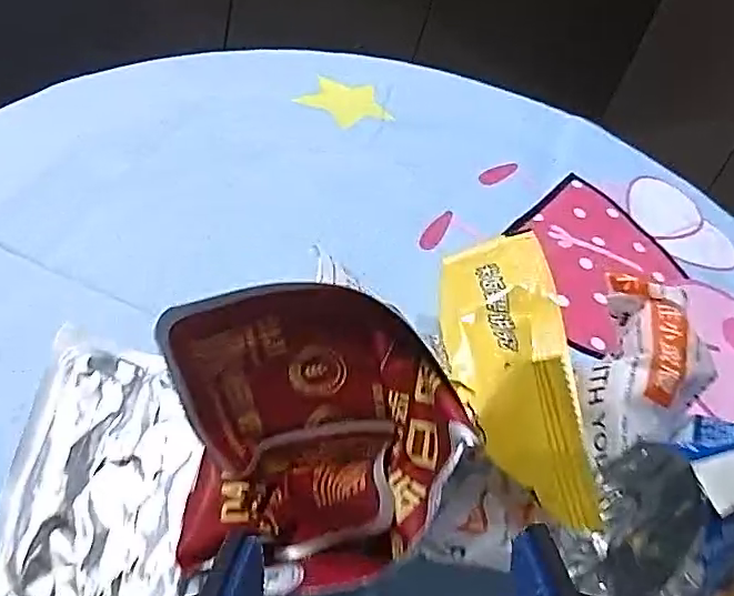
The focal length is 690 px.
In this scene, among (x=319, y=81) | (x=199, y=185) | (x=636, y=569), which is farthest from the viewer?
(x=319, y=81)

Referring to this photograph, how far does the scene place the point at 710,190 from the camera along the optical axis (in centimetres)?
138.3

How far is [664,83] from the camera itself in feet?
4.55

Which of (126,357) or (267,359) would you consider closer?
(267,359)

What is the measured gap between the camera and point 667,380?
0.21 metres

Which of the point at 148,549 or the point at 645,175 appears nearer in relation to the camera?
the point at 148,549

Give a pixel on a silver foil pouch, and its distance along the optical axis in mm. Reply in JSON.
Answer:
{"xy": [87, 494], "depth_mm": 169}

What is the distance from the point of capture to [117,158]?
28.4 centimetres

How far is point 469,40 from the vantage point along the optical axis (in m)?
1.07

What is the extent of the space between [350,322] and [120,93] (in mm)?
233

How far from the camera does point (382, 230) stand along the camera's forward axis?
0.29 meters

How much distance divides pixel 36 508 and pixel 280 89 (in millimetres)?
254

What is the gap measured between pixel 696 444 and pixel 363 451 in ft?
0.27

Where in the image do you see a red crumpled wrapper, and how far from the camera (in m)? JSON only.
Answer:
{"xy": [320, 438], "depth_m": 0.161}

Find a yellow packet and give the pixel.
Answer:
[520, 372]

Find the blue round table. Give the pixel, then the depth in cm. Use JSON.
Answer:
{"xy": [76, 216], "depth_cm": 25.5}

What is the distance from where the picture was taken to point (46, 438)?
17.7 centimetres

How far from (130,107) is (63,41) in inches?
17.53

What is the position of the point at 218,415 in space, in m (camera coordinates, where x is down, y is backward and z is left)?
(0.027, -0.158, 0.036)

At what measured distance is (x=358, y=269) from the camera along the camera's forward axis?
26.9cm

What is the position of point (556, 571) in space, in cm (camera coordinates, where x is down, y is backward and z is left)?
(4.3, -9.9, -3.0)
